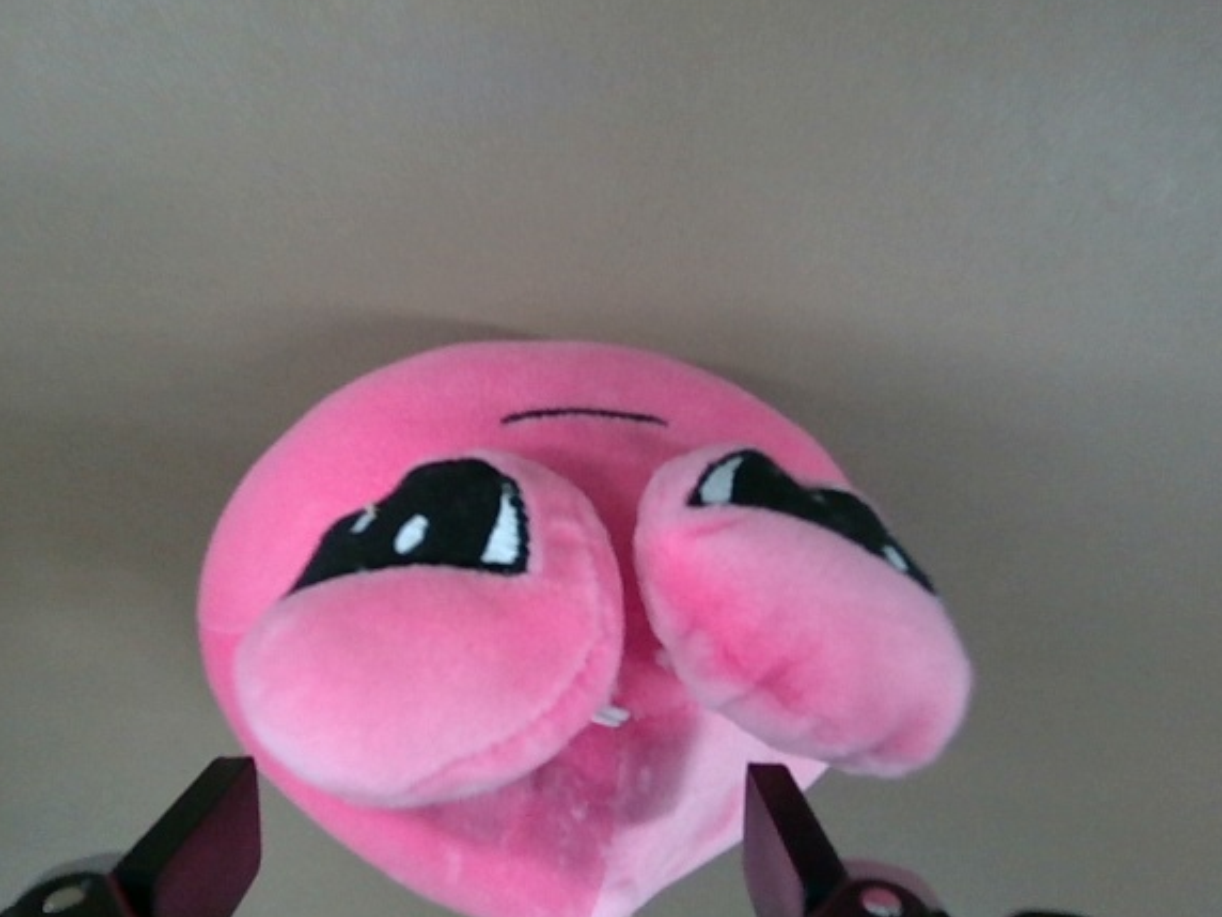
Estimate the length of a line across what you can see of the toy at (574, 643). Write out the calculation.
Real span ≈ 13.9 cm
Endpoints: (418, 358), (696, 864)
Span in pixels = √((696 - 418)² + (864 - 358)²) = 577 px
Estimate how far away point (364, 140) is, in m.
0.247
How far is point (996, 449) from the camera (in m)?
0.286
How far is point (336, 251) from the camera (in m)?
0.258
